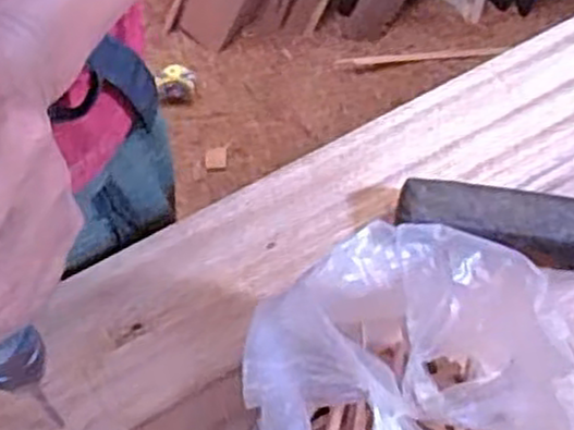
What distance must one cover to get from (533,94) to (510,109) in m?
0.029

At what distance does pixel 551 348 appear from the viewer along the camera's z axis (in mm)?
387

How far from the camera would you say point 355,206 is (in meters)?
0.557

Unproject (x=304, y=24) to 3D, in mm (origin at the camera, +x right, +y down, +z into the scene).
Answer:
(33, -385, 1684)

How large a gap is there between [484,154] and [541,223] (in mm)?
73

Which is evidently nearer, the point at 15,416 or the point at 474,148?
the point at 15,416

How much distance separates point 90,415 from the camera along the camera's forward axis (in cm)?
48.2

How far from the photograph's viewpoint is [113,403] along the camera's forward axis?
0.486 m

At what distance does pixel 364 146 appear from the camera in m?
0.576

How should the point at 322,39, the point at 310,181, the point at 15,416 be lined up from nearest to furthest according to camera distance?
the point at 15,416, the point at 310,181, the point at 322,39

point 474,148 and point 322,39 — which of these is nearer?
point 474,148

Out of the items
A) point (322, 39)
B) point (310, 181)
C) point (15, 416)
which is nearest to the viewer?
point (15, 416)

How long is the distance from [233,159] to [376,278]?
114.1 centimetres

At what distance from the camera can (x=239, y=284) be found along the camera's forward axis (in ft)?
1.709

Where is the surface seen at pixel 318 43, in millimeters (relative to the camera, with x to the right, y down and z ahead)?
(61, -347, 1684)

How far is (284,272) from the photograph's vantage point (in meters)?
0.520

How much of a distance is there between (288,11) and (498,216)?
1.241 m

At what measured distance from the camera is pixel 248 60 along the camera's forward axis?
65.33 inches

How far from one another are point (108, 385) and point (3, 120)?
0.277m

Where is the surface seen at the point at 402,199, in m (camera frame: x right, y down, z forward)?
(0.073, -0.010, 0.541)

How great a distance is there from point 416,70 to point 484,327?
127.8 centimetres

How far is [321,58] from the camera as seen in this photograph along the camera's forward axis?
167.1 cm

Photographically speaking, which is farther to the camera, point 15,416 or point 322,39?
point 322,39
